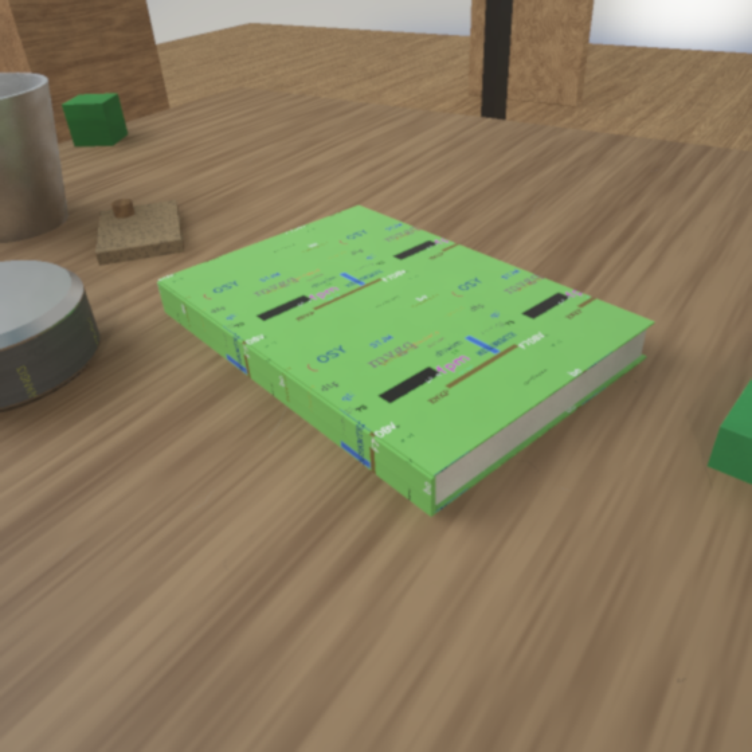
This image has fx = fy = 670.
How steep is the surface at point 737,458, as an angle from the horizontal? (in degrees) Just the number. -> 90
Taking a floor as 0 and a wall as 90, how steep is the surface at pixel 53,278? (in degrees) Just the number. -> 0
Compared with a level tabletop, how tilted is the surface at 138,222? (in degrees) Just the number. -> 1
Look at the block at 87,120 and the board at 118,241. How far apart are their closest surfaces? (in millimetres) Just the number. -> 183
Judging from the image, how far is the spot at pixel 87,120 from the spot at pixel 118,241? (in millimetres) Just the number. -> 248
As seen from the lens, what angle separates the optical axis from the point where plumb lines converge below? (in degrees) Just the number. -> 54
